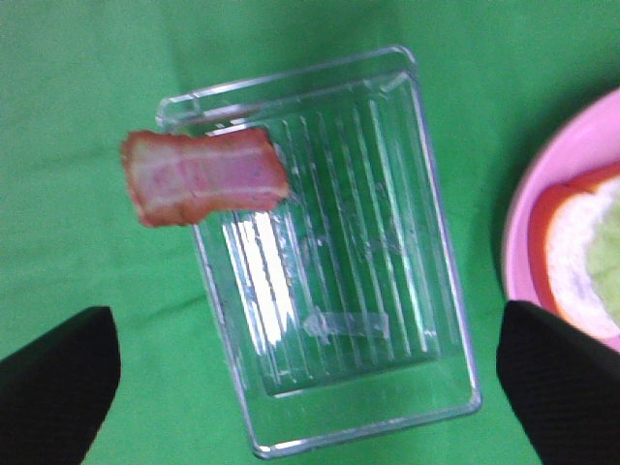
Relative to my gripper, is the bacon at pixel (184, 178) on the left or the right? Left, that's it.
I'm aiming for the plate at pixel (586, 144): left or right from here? Looks like right.
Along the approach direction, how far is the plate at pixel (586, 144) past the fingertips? 178 mm along the approach axis.
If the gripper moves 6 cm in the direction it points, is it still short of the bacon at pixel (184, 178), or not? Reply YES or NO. YES
